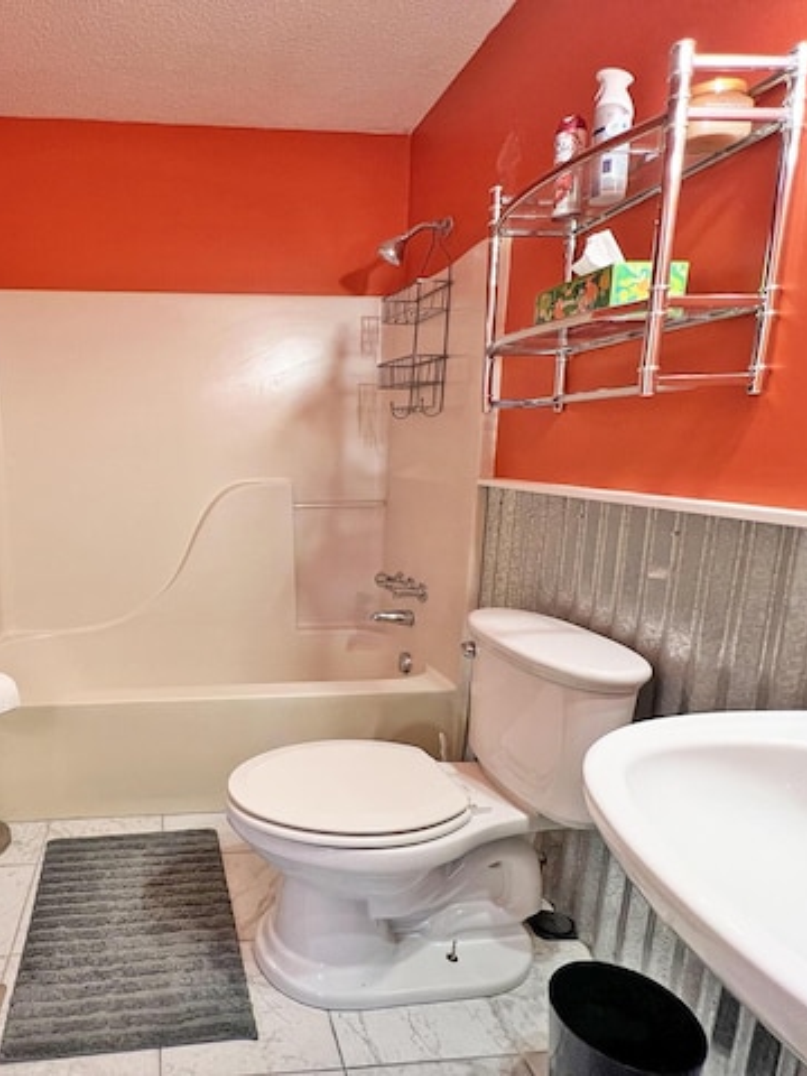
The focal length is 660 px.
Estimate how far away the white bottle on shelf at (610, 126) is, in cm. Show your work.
Edge pixels: (617, 67), (605, 207)
Actual size ≈ 25.0 cm
Apparent size = sqrt((617 - 605)^2 + (207 - 67)^2) = 141 px
Distance = focal length * actual size / apparent size = 660 * 25.0 / 141 = 117.0 cm
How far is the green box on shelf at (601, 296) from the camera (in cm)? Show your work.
Edge pixels: (535, 301), (690, 270)
Actual size ≈ 26.0 cm
Apparent size = sqrt((690 - 535)^2 + (301 - 270)^2) = 158 px
Distance = focal length * actual size / apparent size = 660 * 26.0 / 158 = 108.6 cm
